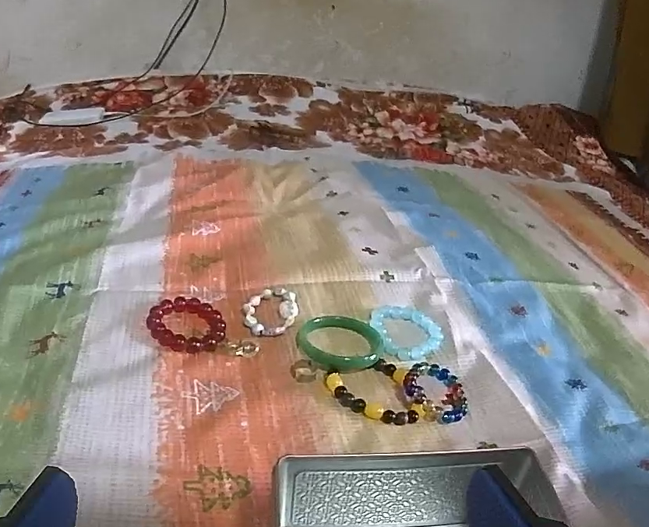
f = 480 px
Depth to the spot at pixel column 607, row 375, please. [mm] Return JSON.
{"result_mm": 424}
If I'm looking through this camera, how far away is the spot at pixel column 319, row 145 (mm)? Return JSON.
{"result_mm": 922}
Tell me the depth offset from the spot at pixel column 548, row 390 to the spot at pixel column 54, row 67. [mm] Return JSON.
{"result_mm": 591}
